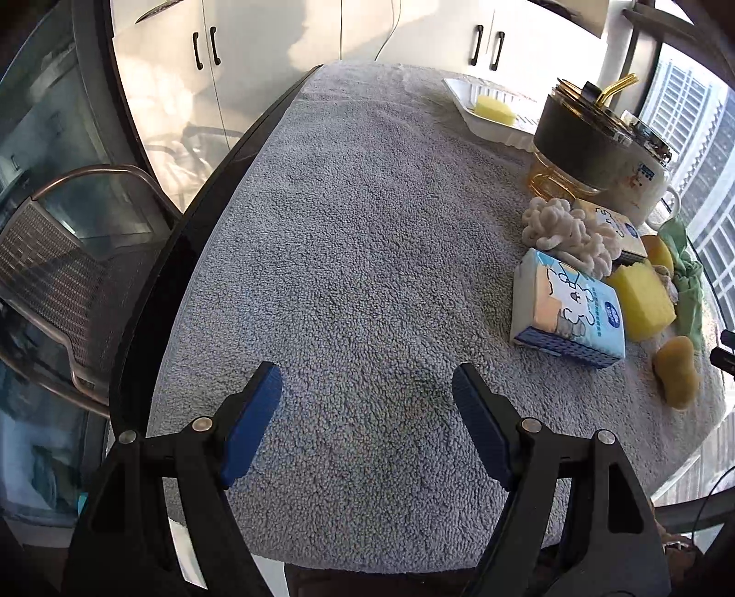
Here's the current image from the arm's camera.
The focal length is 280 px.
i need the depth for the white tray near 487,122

Approximately 23.7 centimeters

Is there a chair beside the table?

Yes, there is a chair on the left.

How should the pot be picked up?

By its handle, keeping it level

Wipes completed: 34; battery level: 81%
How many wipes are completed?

34 wipes

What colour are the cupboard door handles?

Black

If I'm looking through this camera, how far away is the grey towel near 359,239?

Approximately 17.3 centimeters

